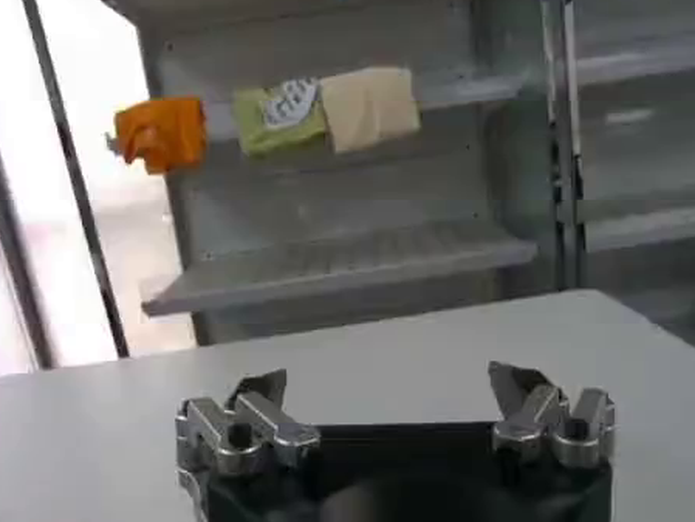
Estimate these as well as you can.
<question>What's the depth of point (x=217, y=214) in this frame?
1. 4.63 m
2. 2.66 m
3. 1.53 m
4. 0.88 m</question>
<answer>3.</answer>
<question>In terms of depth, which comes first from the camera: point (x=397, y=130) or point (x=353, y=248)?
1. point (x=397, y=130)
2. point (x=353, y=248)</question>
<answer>1.</answer>
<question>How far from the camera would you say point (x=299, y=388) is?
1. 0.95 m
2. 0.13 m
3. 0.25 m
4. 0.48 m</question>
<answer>4.</answer>
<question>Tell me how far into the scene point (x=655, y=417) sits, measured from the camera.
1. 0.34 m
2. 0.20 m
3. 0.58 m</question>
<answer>1.</answer>
